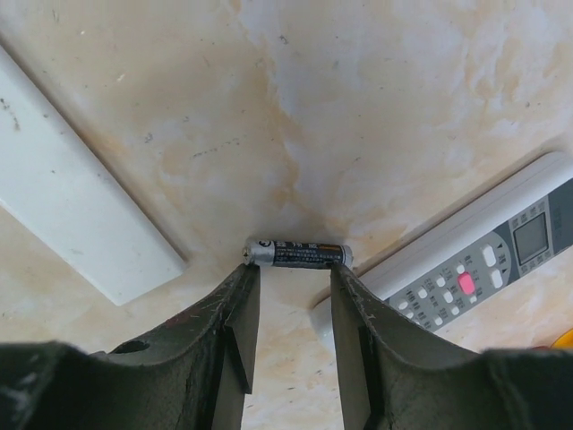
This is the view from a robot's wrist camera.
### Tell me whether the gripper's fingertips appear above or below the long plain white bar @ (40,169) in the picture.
In the picture, the gripper's fingertips are below the long plain white bar @ (40,169).

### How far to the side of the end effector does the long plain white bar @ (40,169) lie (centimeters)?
Should be 6.6 cm left.

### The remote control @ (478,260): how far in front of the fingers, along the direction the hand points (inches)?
Close to 0.5 in.

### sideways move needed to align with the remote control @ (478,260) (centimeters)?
Approximately 8.0 cm right.

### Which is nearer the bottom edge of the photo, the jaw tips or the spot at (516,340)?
The spot at (516,340) is nearer the bottom of the photo than the jaw tips.

